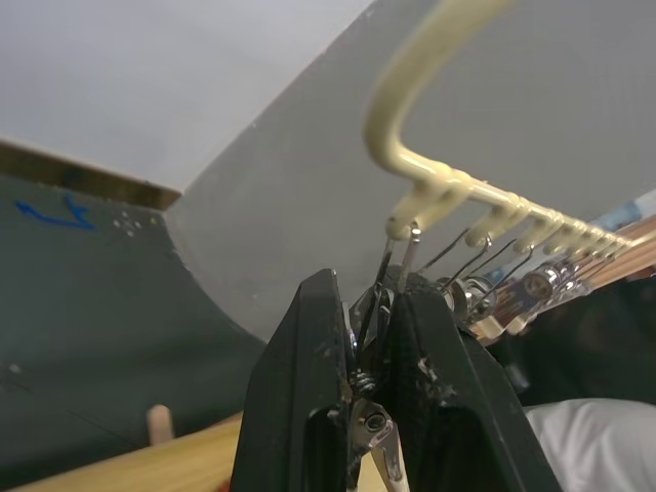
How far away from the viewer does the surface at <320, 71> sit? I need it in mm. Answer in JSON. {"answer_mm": 923}
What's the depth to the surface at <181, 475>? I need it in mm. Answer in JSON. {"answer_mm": 245}
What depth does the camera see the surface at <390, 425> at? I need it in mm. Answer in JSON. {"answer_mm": 78}
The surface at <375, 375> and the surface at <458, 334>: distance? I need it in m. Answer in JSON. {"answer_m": 0.019}
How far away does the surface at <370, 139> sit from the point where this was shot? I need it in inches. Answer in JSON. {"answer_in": 2.7}
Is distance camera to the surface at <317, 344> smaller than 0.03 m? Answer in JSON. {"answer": false}
